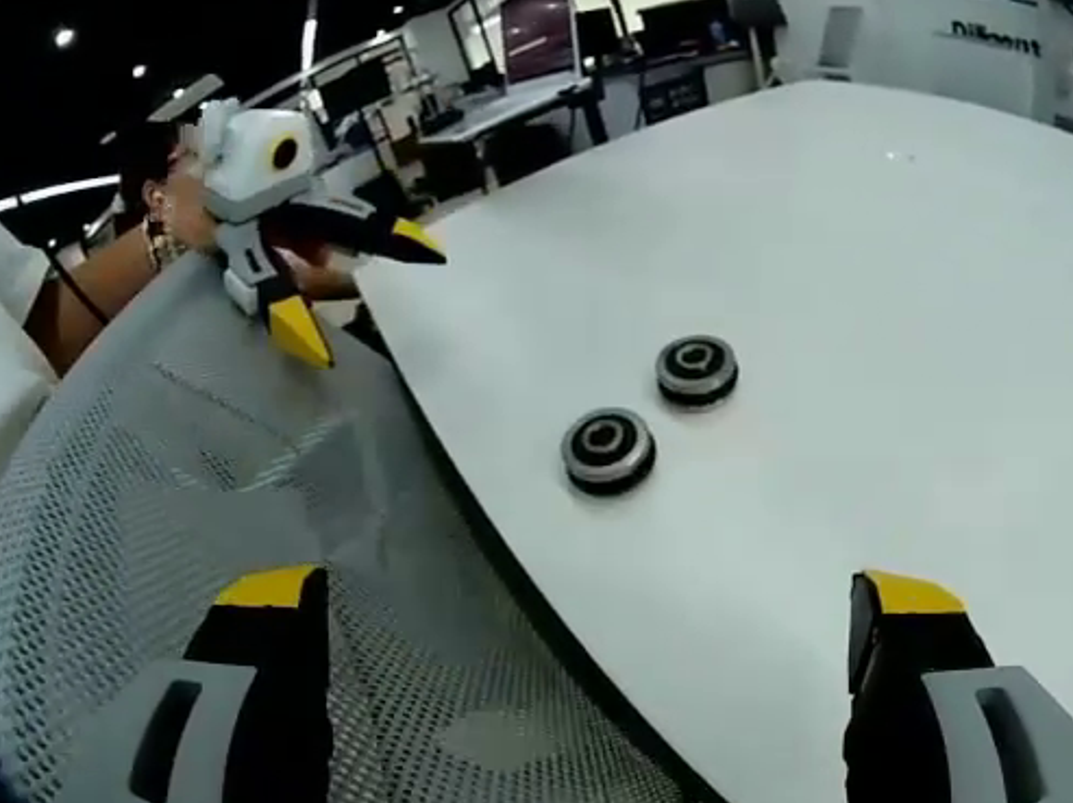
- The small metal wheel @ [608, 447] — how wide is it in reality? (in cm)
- 4.3 centimeters or so.
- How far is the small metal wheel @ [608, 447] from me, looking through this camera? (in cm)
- About 20.2 centimeters.
